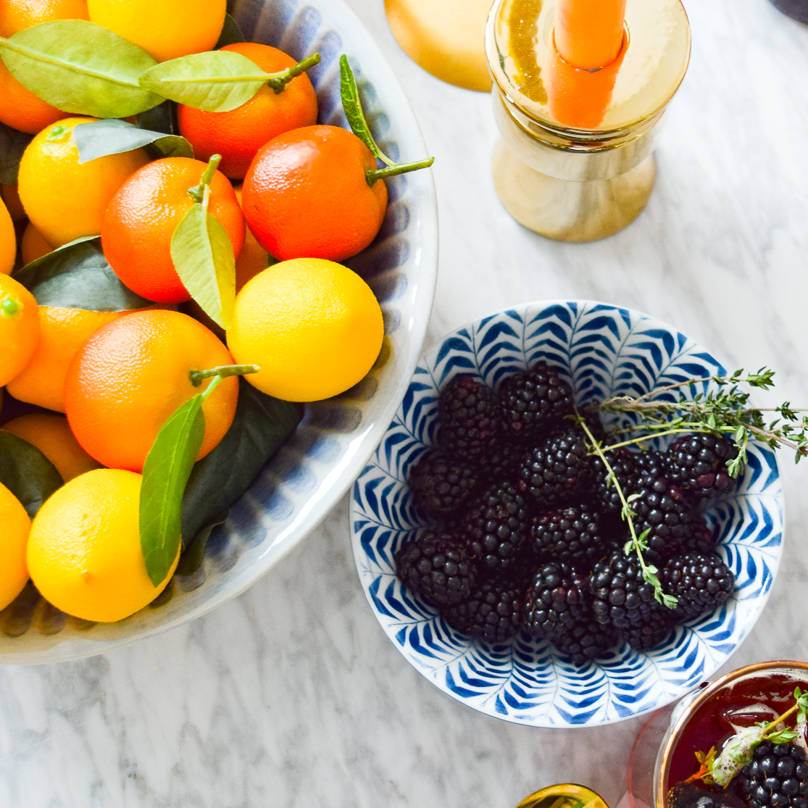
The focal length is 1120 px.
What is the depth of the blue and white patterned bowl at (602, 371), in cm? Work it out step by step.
Opposite edges: (349, 507), (785, 507)
Physical size ≈ 22.4 cm
Size in pixels = 785 - 349 = 436 px
Depth = focal length · physical size / size in pixels = 1120 · 22.4 / 436 = 57.5 cm
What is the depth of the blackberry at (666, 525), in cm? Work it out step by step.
Opposite edges: (656, 474), (680, 553)
Physical size ≈ 4.1 cm
Size in pixels = √((680 - 656)² + (553 - 474)²) = 83 px
Depth = focal length · physical size / size in pixels = 1120 · 4.1 / 83 = 55.3 cm
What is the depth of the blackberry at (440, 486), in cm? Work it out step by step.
Opposite edges: (461, 460), (419, 514)
Physical size ≈ 3.6 cm
Size in pixels = √((461 - 419)² + (514 - 460)²) = 68 px
Depth = focal length · physical size / size in pixels = 1120 · 3.6 / 68 = 59.3 cm
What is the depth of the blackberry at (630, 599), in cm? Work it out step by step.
Opposite edges: (596, 563), (657, 645)
Physical size ≈ 5.0 cm
Size in pixels = √((657 - 596)² + (645 - 563)²) = 102 px
Depth = focal length · physical size / size in pixels = 1120 · 5.0 / 102 = 54.9 cm
